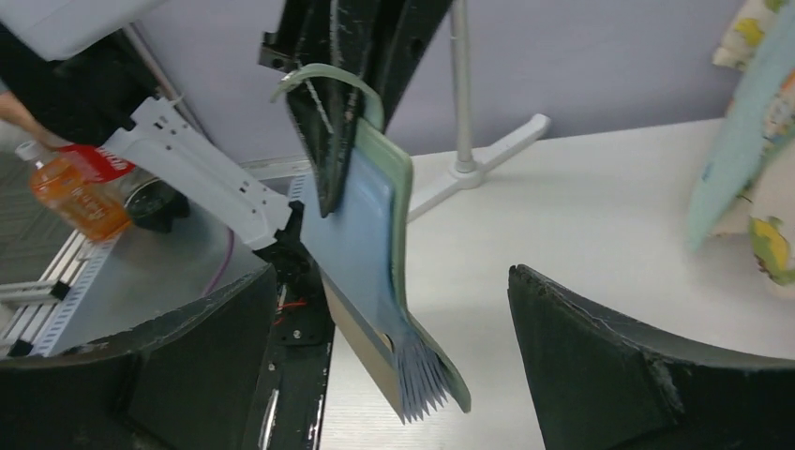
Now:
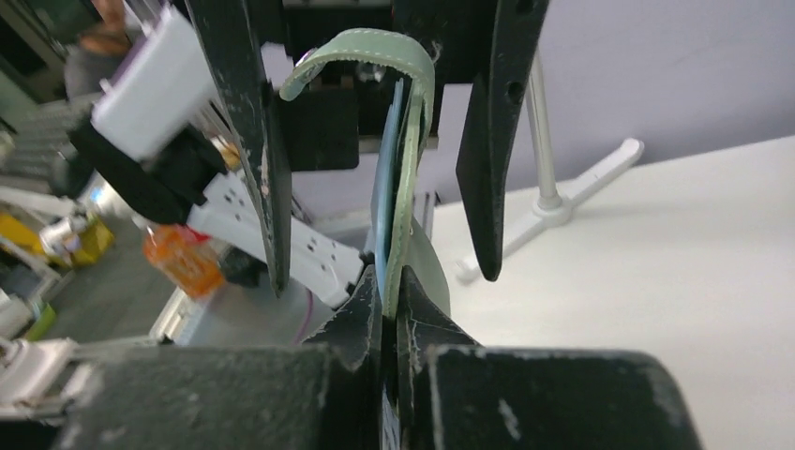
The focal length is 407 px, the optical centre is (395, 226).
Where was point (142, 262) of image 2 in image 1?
[20, 204]
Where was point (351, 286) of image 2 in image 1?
[279, 232]
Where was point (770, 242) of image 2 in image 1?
[634, 212]
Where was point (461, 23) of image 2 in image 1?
moved
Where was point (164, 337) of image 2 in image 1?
[58, 282]
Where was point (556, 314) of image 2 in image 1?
[462, 266]
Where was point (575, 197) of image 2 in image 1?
[488, 162]
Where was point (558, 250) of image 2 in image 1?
[469, 210]
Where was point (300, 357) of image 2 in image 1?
on the gripper
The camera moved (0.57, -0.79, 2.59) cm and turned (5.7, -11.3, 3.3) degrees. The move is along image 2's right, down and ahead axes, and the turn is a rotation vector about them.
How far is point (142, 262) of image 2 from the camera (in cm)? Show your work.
Same point in image 1: (20, 204)
Lens distortion: small
Corrected for the turn = (20, 204) rotated by (-5.7, 11.3, -3.3) degrees = (147, 261)
Disparity in x = 147 − 142 = 5 px, too small to triangulate
Depth ≈ 278.5 cm
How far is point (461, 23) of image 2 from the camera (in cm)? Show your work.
Same point in image 1: it moved, so can't triangulate
Depth ≈ 17.0 cm
